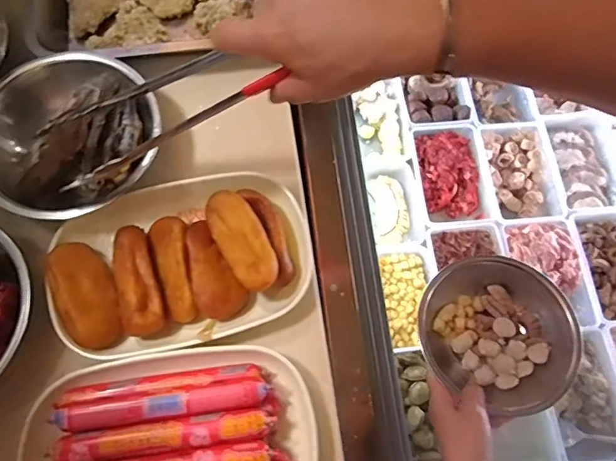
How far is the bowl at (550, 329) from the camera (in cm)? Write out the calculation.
Opposite edges: (419, 336), (583, 337)
Physical size: about 17.1 cm
Size in the image = sqrt((583 - 419)^2 + (337 - 336)^2) = 164 px
Focal length: about 480 px
Distance = focal length * physical size / size in the image = 480 * 17.1 / 164 = 50.0 cm
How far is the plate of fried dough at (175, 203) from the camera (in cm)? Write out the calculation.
Opposite edges: (45, 291), (309, 237)
Physical size: about 22.4 cm
Size in the image = sqrt((309 - 45)^2 + (291 - 237)^2) = 269 px
Distance = focal length * physical size / size in the image = 480 * 22.4 / 269 = 40.0 cm
